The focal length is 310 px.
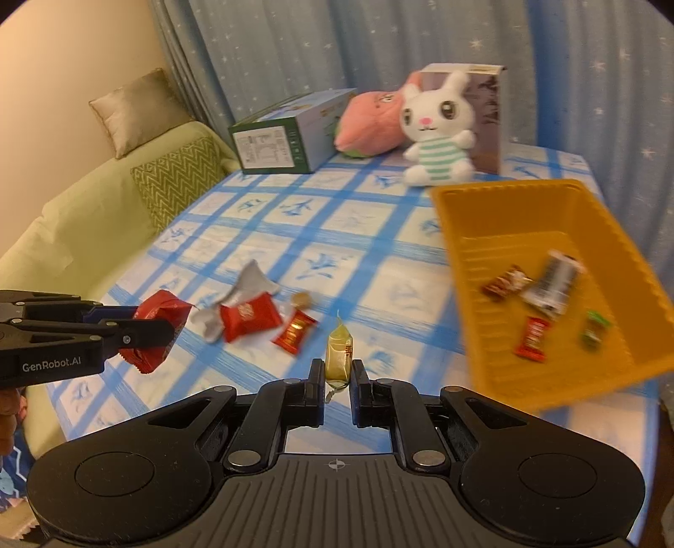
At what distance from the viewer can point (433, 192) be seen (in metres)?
0.34

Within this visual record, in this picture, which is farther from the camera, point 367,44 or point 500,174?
point 367,44

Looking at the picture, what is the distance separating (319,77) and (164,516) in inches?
40.97

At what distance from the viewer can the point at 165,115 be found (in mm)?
1211

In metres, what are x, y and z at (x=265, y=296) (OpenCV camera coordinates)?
(-0.082, 0.006, 0.363)

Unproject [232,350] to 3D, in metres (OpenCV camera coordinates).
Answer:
(-0.116, 0.066, 0.340)

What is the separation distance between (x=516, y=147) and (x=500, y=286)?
45.2 centimetres

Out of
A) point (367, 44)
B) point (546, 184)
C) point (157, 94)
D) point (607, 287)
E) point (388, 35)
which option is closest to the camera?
point (607, 287)

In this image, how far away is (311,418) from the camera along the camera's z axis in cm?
8.9

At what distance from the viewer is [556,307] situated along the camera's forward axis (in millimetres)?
248

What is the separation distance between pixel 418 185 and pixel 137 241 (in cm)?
131.3

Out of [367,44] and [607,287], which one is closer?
[607,287]

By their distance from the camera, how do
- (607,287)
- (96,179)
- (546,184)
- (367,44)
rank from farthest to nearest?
(96,179)
(367,44)
(546,184)
(607,287)

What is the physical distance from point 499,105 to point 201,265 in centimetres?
54.4

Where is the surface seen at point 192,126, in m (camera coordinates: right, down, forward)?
(-0.707, -0.816, 1.288)

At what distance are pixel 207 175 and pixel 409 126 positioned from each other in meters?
1.09

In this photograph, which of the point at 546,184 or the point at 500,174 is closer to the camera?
the point at 546,184

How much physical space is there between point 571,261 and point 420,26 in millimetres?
680

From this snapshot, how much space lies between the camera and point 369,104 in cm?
54.0

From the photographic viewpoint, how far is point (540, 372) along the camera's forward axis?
0.763 ft

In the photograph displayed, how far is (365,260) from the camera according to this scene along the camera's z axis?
0.39m

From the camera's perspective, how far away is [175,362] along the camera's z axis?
0.34 metres

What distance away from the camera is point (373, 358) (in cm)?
29.4
